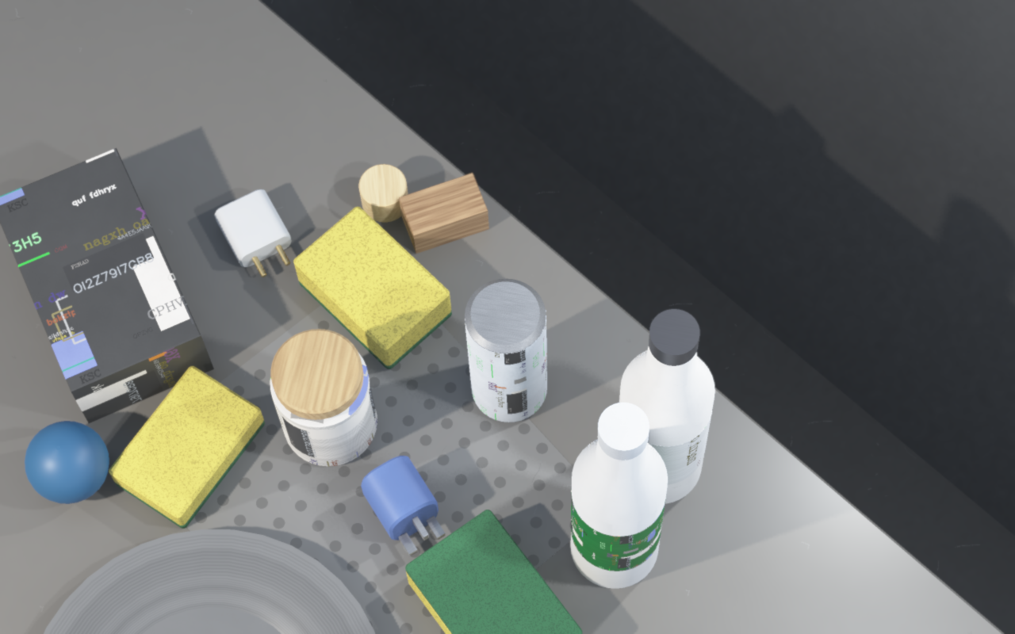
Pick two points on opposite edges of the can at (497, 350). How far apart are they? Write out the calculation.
Real size ≈ 5.1 cm
Opposite edges: (468, 351), (545, 349)
Size in the image = √((545 − 468)² + (351 − 349)²) = 77 px
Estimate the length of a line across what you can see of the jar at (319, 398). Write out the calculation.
Real size ≈ 6.4 cm
Opposite edges: (276, 409), (370, 386)
Size in the image = √((370 − 276)² + (409 − 386)²) = 97 px
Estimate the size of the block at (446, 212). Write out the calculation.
Real size ≈ 5.9 cm
Opposite edges: (405, 226), (483, 200)
Size in the image = √((483 − 405)² + (226 − 200)²) = 82 px
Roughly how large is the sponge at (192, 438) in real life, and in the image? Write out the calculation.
Real size ≈ 9.8 cm
Opposite edges: (144, 503), (230, 390)
Size in the image = √((230 − 144)² + (503 − 390)²) = 142 px
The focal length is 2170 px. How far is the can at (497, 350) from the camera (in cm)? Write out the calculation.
Depth = focal length × real size / size in the image = 2170 × 5.1 / 77 = 143.7 cm
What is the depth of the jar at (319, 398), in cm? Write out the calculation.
Depth = focal length × real size / size in the image = 2170 × 6.4 / 97 = 143.2 cm
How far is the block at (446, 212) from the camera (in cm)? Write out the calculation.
Depth = focal length × real size / size in the image = 2170 × 5.9 / 82 = 156.1 cm
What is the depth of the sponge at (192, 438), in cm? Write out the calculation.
Depth = focal length × real size / size in the image = 2170 × 9.8 / 142 = 149.8 cm
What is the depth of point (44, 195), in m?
1.529
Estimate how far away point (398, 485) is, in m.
1.455
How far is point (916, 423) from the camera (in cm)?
215.3
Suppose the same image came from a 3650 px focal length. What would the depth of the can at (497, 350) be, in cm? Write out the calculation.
Depth = focal length × real size / size in the image = 3650 × 5.1 / 77 = 241.8 cm
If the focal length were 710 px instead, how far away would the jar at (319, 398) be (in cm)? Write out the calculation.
Depth = focal length × real size / size in the image = 710 × 6.4 / 97 = 46.8 cm
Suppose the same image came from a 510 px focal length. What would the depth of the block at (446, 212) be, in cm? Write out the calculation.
Depth = focal length × real size / size in the image = 510 × 5.9 / 82 = 36.7 cm
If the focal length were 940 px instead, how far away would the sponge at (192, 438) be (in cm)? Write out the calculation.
Depth = focal length × real size / size in the image = 940 × 9.8 / 142 = 64.9 cm
